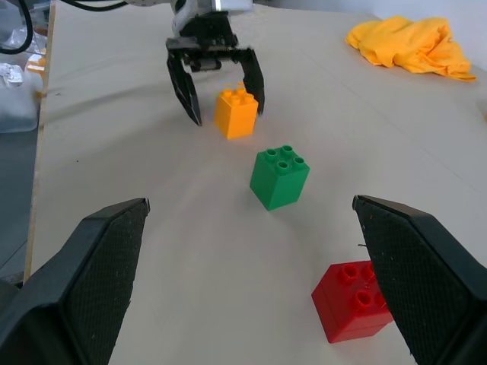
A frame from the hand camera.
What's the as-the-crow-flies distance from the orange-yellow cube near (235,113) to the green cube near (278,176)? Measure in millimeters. 102 mm
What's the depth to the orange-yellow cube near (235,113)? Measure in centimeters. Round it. 30 cm
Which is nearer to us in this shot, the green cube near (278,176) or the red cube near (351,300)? the red cube
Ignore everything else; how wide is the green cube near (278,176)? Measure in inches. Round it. 2 in
